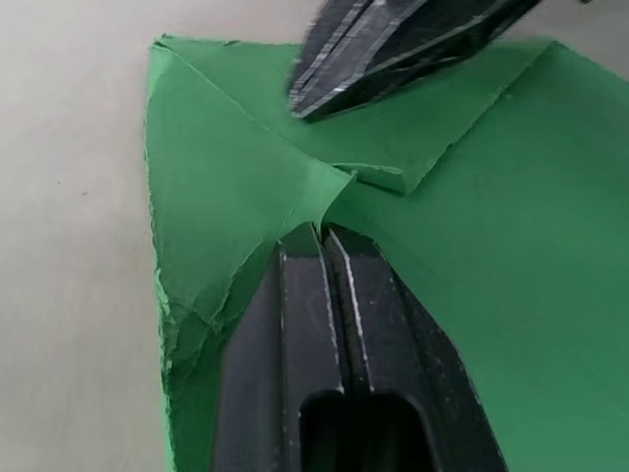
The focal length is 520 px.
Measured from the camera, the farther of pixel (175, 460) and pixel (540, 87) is pixel (540, 87).
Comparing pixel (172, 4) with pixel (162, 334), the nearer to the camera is pixel (162, 334).
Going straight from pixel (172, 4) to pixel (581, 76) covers 0.102 metres.
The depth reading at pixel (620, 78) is 0.133 metres.
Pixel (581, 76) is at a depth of 0.128 metres.
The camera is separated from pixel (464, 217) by 0.109 metres.
